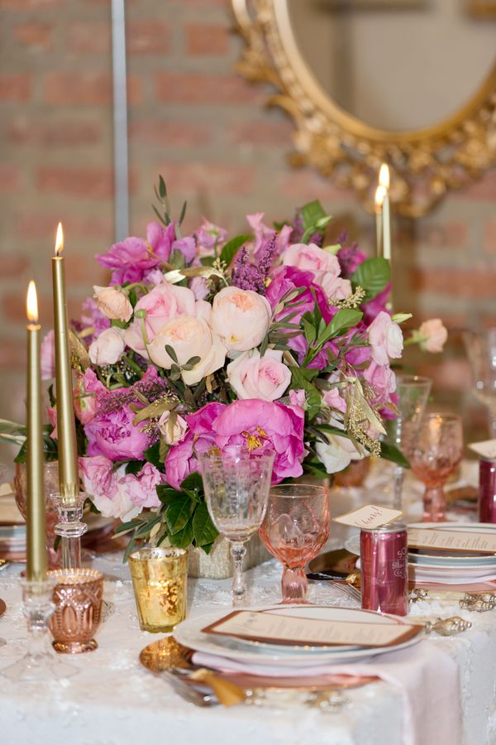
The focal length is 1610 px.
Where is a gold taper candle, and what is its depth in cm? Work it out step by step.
Pixel: (35, 450)
Opposite edges: (31, 281), (35, 579)
Apparent size = √((35 − 31)² + (579 − 281)²) = 298 px
Real size ≈ 28.7 cm
Depth = focal length × real size ÷ apparent size = 1610 × 28.7 ÷ 298 = 155.1 cm
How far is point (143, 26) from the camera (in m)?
3.531
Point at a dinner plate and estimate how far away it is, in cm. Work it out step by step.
Pixel: (285, 652)
Opposite edges: (178, 640), (422, 637)
Apparent size = √((422 − 178)² + (640 − 637)²) = 244 px
Real size ≈ 23.7 cm
Depth = focal length × real size ÷ apparent size = 1610 × 23.7 ÷ 244 = 156.4 cm
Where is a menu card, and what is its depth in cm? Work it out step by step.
Pixel: (310, 631)
Opposite edges: (202, 629), (417, 632)
Apparent size = √((417 − 202)² + (632 − 629)²) = 215 px
Real size ≈ 21.4 cm
Depth = focal length × real size ÷ apparent size = 1610 × 21.4 ÷ 215 = 160.3 cm
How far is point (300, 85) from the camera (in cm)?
332.3
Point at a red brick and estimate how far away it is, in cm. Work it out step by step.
Pixel: (205, 88)
Opposite edges: (155, 85), (262, 93)
Apparent size = √((262 − 155)² + (93 − 85)²) = 107 px
Real size ≈ 23.1 cm
Depth = focal length × real size ÷ apparent size = 1610 × 23.1 ÷ 107 = 347.6 cm
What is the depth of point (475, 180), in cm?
325.4
